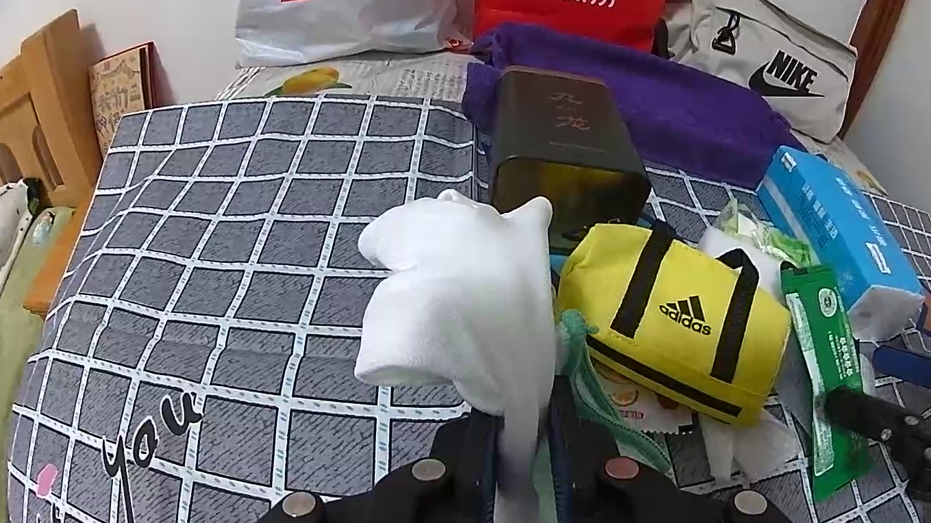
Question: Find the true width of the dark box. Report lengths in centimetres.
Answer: A grasp on the dark box requires a jaw opening of about 7.7 cm.

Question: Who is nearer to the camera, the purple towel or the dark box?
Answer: Between the purple towel and the dark box, the lens is nearest to the dark box.

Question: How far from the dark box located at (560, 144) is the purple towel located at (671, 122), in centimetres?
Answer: The Euclidean distance from the purple towel located at (671, 122) to the dark box located at (560, 144) measures 15.1 cm.

